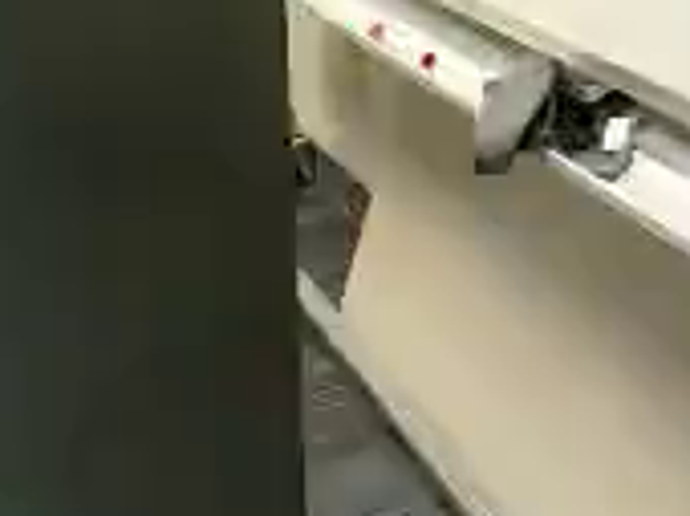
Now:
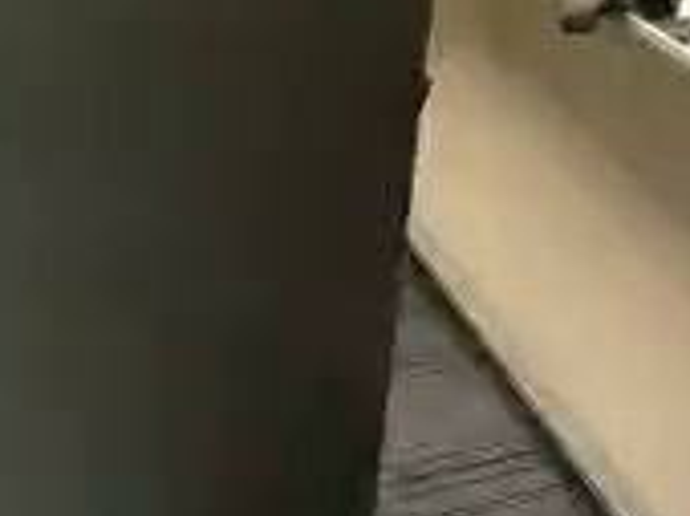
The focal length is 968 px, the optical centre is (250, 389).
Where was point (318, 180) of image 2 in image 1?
[167, 416]
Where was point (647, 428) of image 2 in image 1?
out of view
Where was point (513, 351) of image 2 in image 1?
[474, 492]
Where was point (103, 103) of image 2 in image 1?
out of view
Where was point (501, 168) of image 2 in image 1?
[442, 295]
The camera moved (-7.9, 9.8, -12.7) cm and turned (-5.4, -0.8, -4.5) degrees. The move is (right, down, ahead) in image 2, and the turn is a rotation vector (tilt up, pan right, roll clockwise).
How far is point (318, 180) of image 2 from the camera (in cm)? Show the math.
Same point in image 1: (167, 416)
Lens distortion: small
With the camera's turn undone = (167, 416) rotated by (5.4, 0.8, 4.5) degrees = (182, 319)
Parallax in y = 319 − 180 = 139 px
Pixels from centre = 319 − 389 = -70 px
Depth = (focal length × move down − pixels from centre × move ahead) / parallax = (968 × 9.8 − (-70) × (-12.7)) / 139 = (9486.4 − 889) / 139 = 8597.4 / 139 = 61.9 cm
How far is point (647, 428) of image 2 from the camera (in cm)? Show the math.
Same point in image 1: out of view, so can't triangulate
Depth ≈ 121.9 cm
